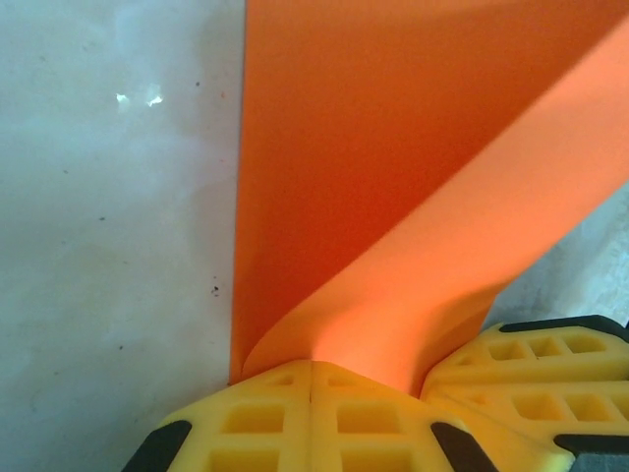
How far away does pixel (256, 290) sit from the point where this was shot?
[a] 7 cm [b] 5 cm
a
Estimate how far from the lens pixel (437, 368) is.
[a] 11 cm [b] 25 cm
a
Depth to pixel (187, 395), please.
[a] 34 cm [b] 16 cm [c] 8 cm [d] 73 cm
c
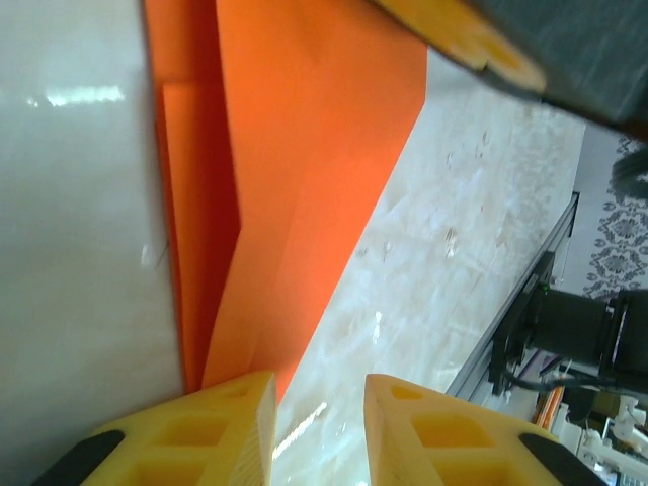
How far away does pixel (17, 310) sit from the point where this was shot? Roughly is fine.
5 cm
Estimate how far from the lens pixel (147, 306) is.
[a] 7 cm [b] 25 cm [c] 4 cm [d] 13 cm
a
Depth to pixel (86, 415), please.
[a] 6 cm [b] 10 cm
a
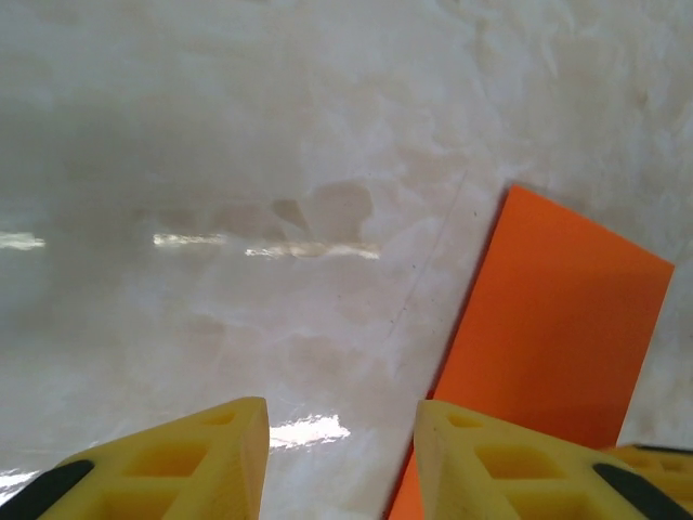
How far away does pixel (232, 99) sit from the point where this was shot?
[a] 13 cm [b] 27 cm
a
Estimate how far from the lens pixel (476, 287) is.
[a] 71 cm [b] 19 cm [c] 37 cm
b
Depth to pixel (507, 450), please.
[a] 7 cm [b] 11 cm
a
